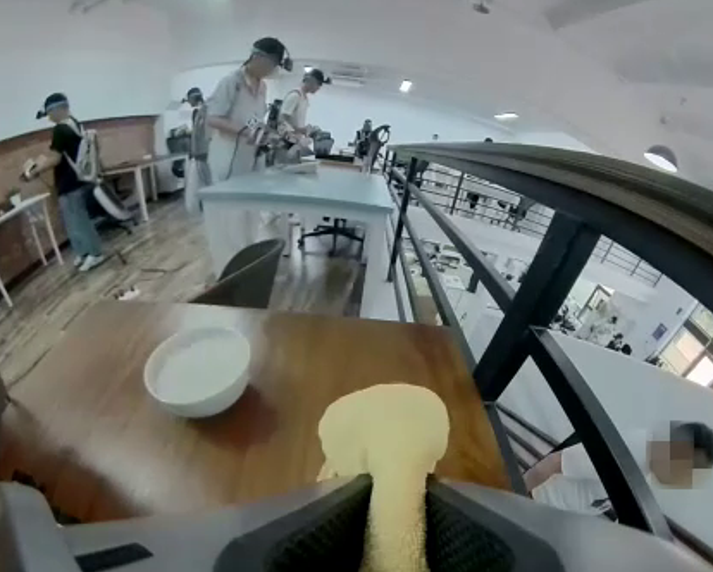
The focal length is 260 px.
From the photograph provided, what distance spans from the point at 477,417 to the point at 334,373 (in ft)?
0.575

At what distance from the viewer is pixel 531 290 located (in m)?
0.319

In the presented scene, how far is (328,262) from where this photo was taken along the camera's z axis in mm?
2484

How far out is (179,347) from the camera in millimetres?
245

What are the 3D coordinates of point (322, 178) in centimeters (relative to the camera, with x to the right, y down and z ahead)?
(-19.8, -62.0, 150.4)

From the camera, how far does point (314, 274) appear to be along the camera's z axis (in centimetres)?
225.3

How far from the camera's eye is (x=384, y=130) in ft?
7.212

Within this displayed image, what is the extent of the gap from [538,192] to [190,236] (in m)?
3.538

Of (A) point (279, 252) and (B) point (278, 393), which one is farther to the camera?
(A) point (279, 252)

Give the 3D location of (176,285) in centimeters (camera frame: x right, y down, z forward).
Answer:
(-154.5, -6.6, 207.9)

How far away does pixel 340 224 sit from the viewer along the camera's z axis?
278.5 centimetres

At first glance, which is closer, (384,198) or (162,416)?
(162,416)

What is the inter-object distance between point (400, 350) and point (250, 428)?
0.204 m

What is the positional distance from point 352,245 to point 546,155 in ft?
8.583

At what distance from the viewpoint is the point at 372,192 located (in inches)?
50.53

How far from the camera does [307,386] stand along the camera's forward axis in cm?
26.8

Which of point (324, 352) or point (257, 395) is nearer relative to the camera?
point (257, 395)

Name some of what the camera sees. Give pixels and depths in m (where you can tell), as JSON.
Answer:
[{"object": "cloth", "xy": [388, 431]}, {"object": "bowl", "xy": [200, 366], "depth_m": 0.234}]
